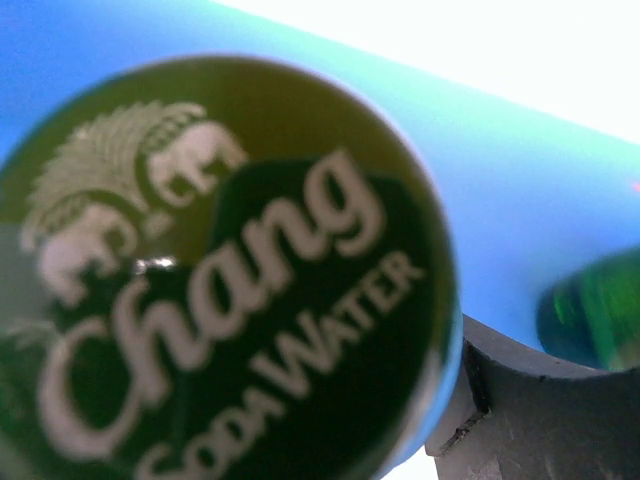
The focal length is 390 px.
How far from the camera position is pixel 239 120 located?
0.240 ft

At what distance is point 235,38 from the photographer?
9.48 inches

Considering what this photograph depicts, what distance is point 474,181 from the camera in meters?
0.229

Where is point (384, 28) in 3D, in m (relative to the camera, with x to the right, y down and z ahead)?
(0.038, -0.141, 0.261)

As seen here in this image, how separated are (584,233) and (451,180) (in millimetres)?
83

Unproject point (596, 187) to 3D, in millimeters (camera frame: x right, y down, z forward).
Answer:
(163, -31, 235)

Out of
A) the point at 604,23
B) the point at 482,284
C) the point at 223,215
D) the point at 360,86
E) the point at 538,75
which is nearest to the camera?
the point at 223,215

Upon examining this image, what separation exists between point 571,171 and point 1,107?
1.075 feet

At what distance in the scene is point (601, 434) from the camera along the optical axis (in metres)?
0.029

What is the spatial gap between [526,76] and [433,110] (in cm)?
7.9

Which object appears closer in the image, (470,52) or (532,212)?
(532,212)

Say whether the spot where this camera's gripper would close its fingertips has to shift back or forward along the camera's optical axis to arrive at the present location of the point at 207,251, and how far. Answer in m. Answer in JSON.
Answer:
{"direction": "back", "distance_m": 0.085}

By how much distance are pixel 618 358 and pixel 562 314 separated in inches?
1.35

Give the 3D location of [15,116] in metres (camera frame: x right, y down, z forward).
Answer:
(-0.169, -0.066, 0.209)

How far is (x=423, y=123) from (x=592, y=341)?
14.6 centimetres

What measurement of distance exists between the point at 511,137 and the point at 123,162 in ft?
0.760

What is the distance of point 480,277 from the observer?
211 millimetres

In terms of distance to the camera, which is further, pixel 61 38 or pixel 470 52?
pixel 470 52

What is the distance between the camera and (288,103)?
75 millimetres

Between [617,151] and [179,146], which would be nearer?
[179,146]

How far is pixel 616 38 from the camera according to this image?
28.5 centimetres

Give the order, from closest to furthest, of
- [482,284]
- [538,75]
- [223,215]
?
1. [223,215]
2. [482,284]
3. [538,75]

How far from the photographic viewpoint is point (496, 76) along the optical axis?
0.258m

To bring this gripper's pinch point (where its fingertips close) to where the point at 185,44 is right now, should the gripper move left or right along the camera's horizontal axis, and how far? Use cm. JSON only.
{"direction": "left", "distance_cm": 8.1}

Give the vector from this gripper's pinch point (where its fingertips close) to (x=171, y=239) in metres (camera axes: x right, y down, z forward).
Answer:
(-0.021, -0.018, -0.085)

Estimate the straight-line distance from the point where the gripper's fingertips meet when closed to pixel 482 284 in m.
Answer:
0.108

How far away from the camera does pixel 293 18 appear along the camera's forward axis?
251 mm
